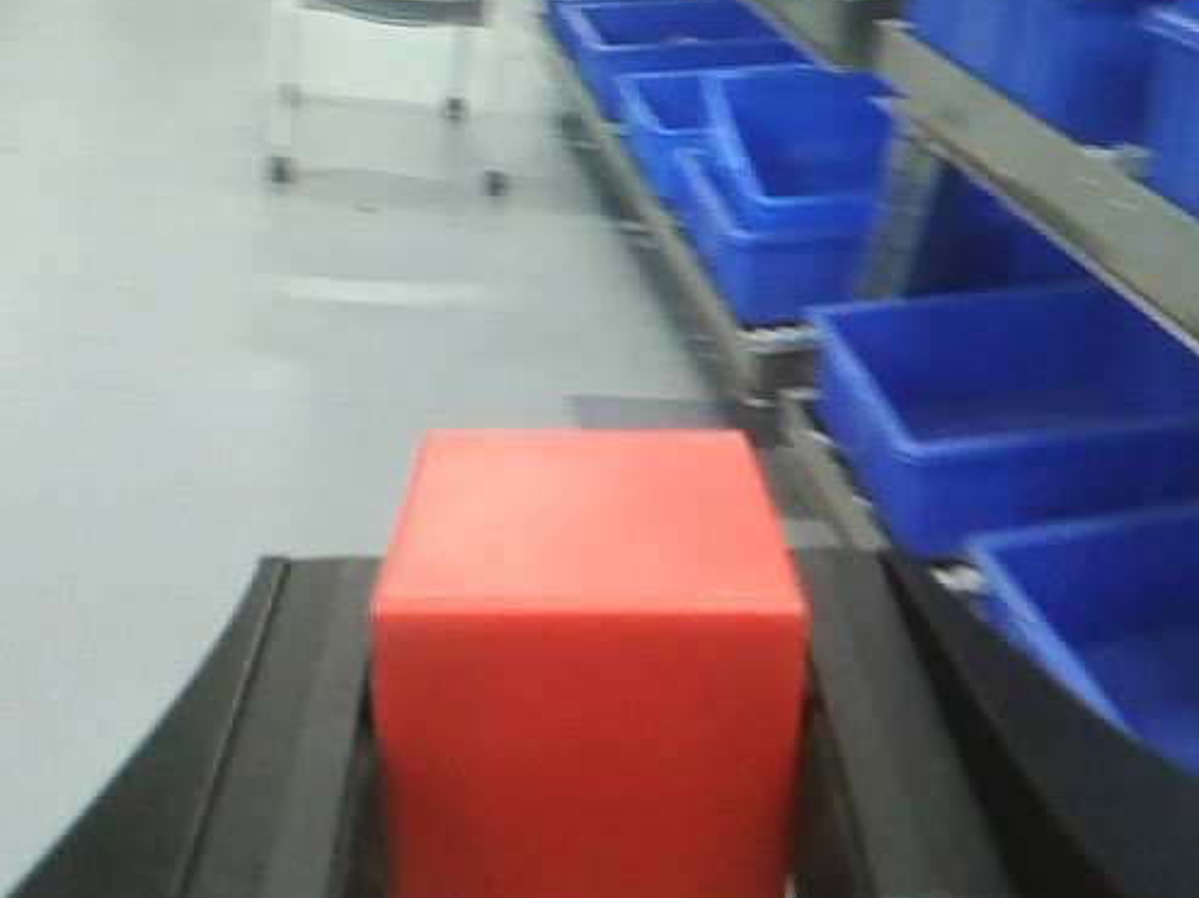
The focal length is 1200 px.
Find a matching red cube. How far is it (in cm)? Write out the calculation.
Position in the image: (589, 616)
Edge pixels: (374, 681), (802, 681)
Span in the image = 802 - 374 = 428 px
Actual span ≈ 3.3 cm
Distance = focal length * actual span / span in the image = 1200 * 3.3 / 428 = 9.3 cm
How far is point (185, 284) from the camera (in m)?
2.116
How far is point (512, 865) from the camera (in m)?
0.098
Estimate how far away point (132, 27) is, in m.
3.244
